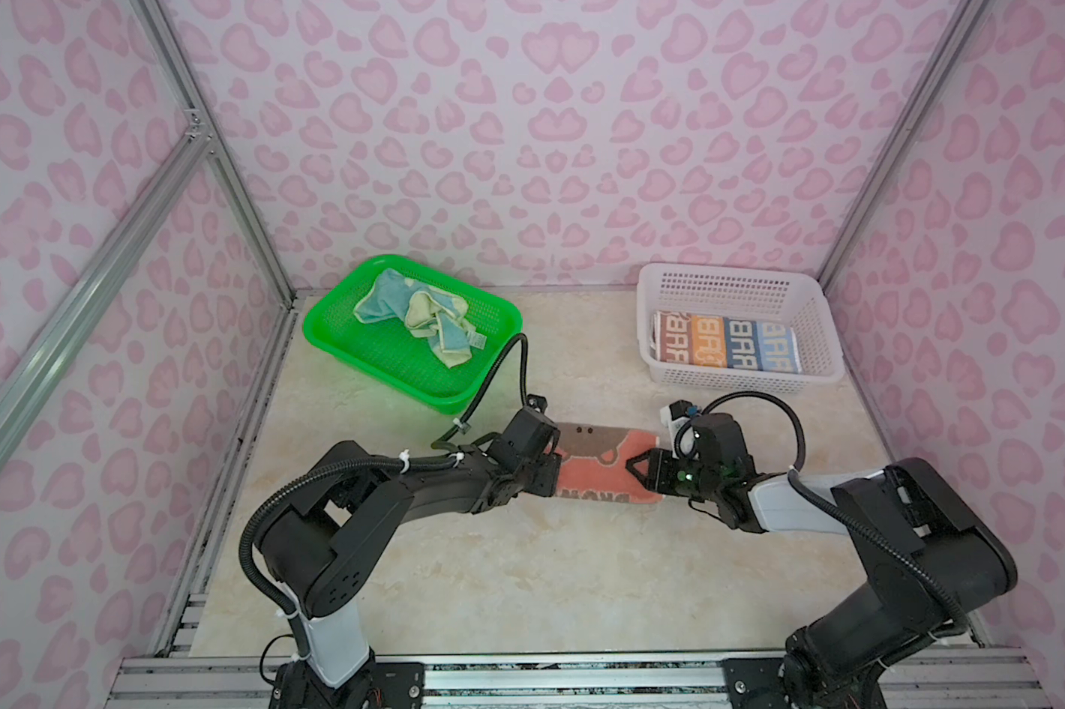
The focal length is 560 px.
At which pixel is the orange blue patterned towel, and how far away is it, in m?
(694, 339), 1.094 m
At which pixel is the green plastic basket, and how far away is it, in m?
(425, 328), 1.118 m
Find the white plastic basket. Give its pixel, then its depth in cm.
(740, 327), 110.1 cm
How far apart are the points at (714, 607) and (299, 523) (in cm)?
61.9
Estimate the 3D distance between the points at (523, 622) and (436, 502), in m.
0.34
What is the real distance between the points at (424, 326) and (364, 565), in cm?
66.5
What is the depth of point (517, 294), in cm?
122.1
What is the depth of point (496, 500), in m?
0.69
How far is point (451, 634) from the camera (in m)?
0.80
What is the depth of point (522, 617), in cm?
81.4
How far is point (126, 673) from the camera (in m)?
0.79
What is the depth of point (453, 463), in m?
0.63
